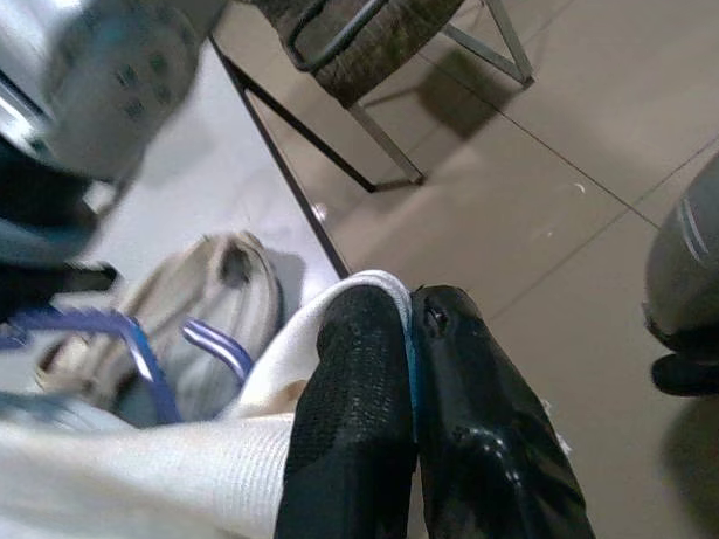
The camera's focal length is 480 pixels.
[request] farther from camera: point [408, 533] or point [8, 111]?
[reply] point [8, 111]
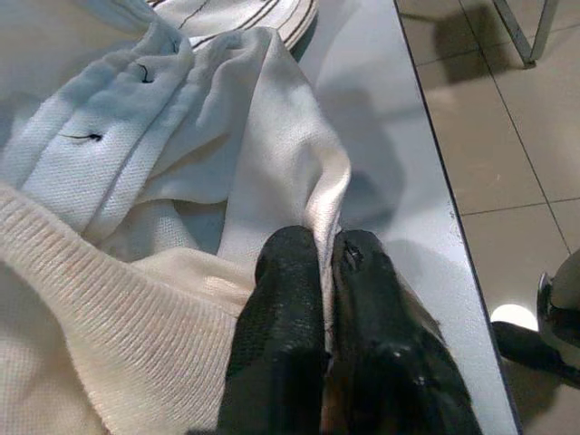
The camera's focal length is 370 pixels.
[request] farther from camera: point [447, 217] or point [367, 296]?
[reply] point [447, 217]
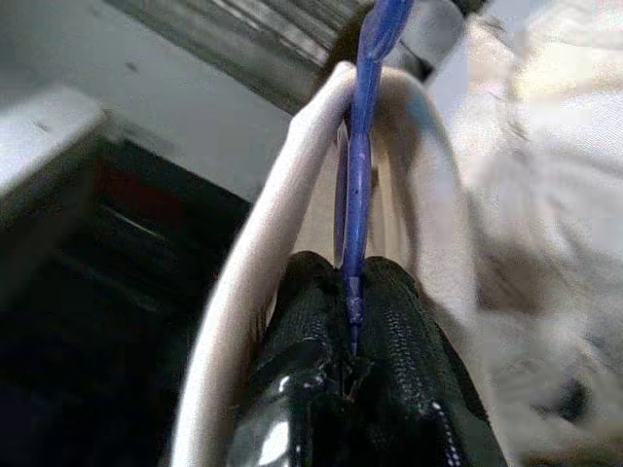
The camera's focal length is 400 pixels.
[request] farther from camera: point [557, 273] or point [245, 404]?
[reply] point [557, 273]
